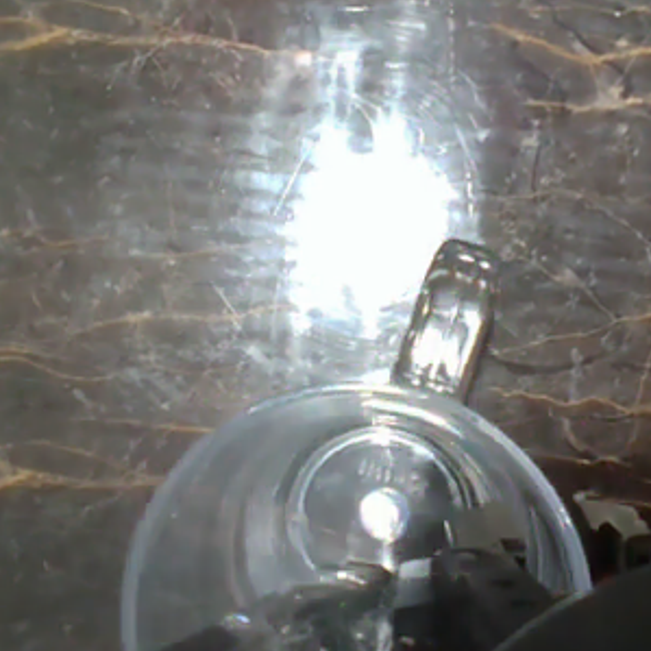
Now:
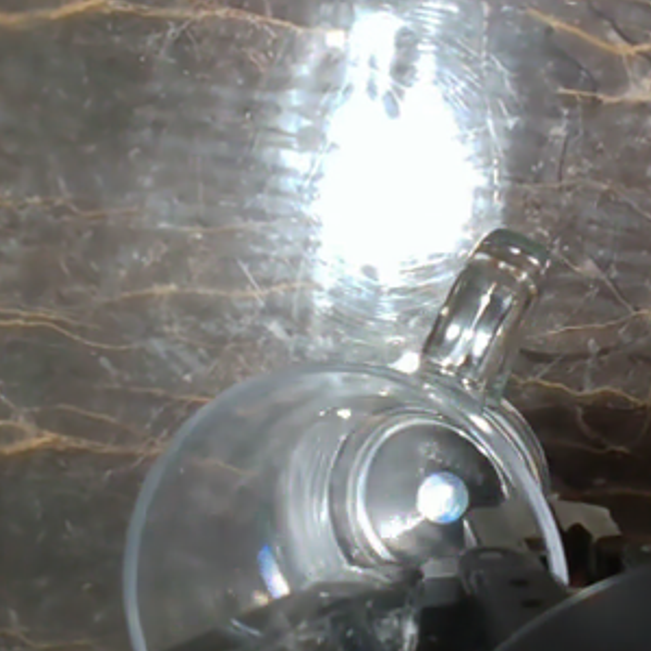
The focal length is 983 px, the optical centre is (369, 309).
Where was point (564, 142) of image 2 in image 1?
[536, 153]
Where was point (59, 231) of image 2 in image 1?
[29, 263]
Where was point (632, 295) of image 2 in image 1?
[612, 302]
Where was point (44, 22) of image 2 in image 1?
[8, 54]
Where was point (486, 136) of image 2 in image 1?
[458, 149]
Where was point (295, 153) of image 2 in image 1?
[266, 175]
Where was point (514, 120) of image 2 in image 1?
[485, 133]
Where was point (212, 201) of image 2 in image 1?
[184, 226]
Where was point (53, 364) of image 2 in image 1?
[26, 399]
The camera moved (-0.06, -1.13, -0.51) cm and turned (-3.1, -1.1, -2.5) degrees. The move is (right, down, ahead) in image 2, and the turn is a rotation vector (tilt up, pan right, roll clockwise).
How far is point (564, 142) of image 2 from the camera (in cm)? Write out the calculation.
Same point in image 1: (536, 153)
Lens distortion: small
Without the rotation = (536, 153) rotated by (3.1, 1.1, 2.5) degrees = (565, 105)
Shift in y = 105 - 142 = -37 px
Pixels from centre = 105 - 309 = -204 px
Depth = (focal length * move down - pixels from centre * move ahead) / shift = (983 * (-1.13) - (-204) * (-0.51)) / (-37) = (-1110.79 - 104.04) / (-37) = -1214.83 / (-37) = 32.8 cm
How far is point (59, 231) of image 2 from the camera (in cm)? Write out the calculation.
Same point in image 1: (29, 263)
Lens distortion: small
Without the rotation = (29, 263) rotated by (3.1, 1.1, 2.5) degrees = (52, 196)
Shift in y = 196 - 231 = -35 px
Pixels from centre = 196 - 309 = -113 px
Depth = (focal length * move down - pixels from centre * move ahead) / shift = (983 * (-1.13) - (-113) * (-0.51)) / (-35) = (-1110.79 - 57.63) / (-35) = -1168.42 / (-35) = 33.4 cm
